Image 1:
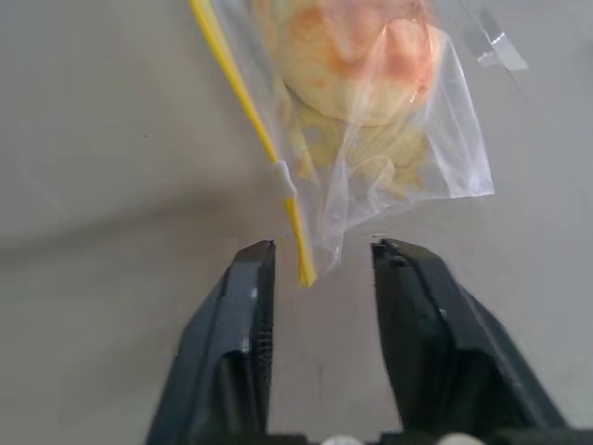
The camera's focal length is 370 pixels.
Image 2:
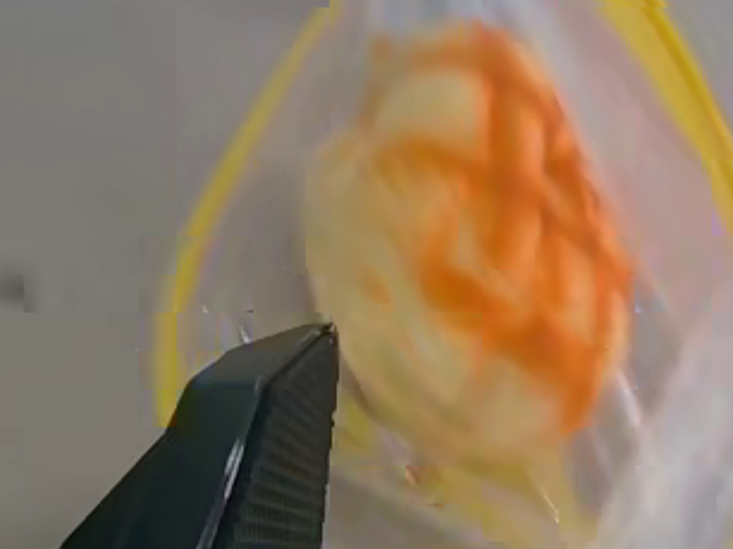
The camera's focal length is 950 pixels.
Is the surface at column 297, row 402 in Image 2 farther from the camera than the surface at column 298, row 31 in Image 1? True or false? False.
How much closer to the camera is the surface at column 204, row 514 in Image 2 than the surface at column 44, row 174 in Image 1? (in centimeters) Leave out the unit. 3.6
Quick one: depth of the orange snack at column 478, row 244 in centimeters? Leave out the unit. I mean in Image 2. 16.5
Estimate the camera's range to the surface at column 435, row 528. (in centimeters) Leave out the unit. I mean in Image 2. 18.7
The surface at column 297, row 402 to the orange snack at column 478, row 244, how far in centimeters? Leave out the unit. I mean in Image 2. 8.5
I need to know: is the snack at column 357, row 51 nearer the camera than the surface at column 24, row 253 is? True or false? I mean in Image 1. False.
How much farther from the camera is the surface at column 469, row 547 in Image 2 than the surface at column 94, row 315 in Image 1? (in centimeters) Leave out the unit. 9.2
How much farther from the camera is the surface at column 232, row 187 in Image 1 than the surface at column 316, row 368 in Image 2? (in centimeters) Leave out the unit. 2.6
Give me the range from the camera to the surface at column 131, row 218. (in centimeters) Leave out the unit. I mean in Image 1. 10.8
